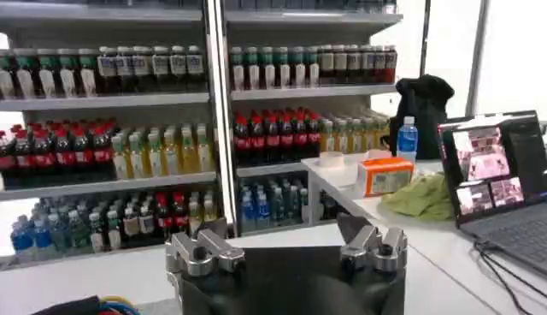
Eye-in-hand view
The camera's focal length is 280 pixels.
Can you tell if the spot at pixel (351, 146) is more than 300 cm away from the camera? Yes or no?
No.
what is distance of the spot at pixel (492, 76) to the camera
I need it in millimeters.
2325 mm.
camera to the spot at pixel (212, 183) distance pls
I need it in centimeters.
149 cm.
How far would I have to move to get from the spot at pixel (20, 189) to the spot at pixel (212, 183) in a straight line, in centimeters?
79 cm.
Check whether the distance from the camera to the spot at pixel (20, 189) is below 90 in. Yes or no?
Yes.
